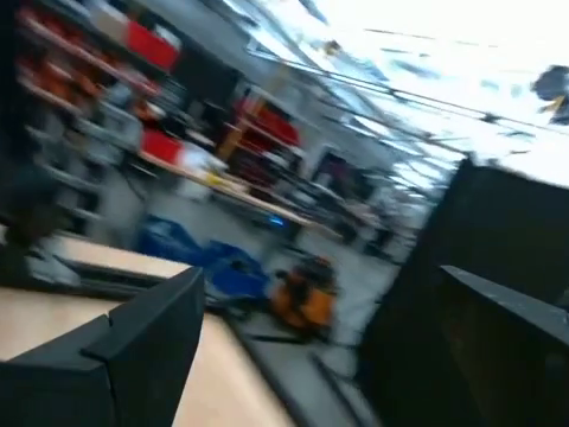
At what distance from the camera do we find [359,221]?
4565 mm

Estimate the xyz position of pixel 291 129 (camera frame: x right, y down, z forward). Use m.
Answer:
(0.077, -0.978, 4.481)

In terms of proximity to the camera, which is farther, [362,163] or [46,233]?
[362,163]

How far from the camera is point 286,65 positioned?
4433mm

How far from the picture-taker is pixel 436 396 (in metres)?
2.05

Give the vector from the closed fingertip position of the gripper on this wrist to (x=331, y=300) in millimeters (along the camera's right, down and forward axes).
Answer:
(330, 614, 2660)

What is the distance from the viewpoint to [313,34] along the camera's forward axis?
4.30 meters

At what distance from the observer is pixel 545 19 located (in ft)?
9.31

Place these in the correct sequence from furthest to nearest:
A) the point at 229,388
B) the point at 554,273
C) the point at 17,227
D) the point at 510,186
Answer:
the point at 510,186 → the point at 554,273 → the point at 229,388 → the point at 17,227

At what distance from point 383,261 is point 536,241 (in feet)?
9.02

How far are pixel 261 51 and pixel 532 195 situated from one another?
3.34m

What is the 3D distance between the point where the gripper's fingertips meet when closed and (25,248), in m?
0.55

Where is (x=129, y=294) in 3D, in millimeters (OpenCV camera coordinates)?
(-250, 132, 613)

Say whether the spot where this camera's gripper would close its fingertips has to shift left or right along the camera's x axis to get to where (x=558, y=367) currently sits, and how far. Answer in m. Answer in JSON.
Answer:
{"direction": "right", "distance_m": 0.036}

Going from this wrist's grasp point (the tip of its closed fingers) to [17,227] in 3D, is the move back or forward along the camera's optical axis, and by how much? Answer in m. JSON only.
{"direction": "forward", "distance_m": 0.382}

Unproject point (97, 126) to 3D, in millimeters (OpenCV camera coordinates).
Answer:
(-951, -444, 1929)

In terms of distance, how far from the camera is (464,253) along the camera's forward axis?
7.572 ft

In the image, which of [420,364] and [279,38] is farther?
[279,38]

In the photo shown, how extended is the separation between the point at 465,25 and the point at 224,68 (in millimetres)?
2487

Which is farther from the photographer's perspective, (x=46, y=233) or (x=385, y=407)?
(x=385, y=407)

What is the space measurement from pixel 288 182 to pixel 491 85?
2.27 meters

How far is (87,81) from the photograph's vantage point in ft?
6.14

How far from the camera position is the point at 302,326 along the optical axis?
2.80 m

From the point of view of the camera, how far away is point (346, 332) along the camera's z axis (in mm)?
3353

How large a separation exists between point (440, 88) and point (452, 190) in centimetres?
190.6

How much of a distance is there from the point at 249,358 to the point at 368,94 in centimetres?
416.7

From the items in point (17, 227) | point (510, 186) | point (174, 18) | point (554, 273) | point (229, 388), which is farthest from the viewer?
point (174, 18)
